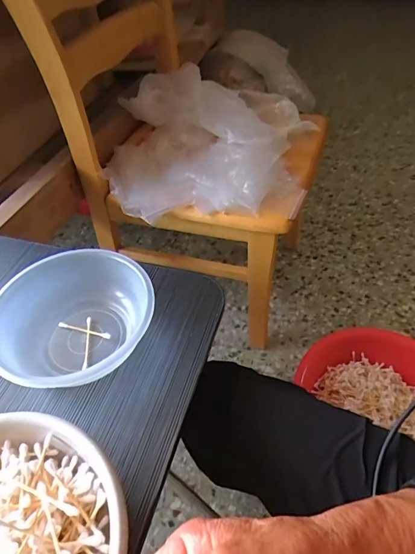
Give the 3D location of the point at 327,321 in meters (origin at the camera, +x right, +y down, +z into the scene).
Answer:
(0.317, 0.118, 1.028)

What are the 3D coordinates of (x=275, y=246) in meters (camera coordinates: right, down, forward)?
(0.124, -0.056, 0.711)

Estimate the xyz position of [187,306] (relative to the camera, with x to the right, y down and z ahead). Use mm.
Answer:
(-23, 34, 456)

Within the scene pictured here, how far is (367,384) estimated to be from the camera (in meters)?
0.811

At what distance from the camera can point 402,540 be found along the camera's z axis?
8.75 inches

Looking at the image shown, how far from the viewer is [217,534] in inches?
8.52

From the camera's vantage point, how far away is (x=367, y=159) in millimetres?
1523

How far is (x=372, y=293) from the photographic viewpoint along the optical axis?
1.085 m

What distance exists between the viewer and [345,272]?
3.748ft

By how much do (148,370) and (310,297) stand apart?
76.7 cm

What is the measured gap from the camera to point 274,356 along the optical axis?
0.963 metres

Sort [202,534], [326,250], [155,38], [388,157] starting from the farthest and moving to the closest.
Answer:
[388,157] > [326,250] > [155,38] > [202,534]

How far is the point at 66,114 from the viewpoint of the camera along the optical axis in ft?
2.136

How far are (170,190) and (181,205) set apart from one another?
45mm

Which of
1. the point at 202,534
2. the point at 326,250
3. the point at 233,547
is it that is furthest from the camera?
the point at 326,250

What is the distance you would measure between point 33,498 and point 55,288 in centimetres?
23.7

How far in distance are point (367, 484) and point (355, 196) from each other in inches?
46.28

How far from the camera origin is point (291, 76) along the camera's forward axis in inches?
51.97

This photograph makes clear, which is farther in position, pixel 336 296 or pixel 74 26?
pixel 336 296

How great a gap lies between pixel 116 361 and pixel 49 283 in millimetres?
136

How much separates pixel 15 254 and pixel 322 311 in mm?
778

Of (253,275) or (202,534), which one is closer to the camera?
(202,534)

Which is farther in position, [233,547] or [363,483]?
[363,483]
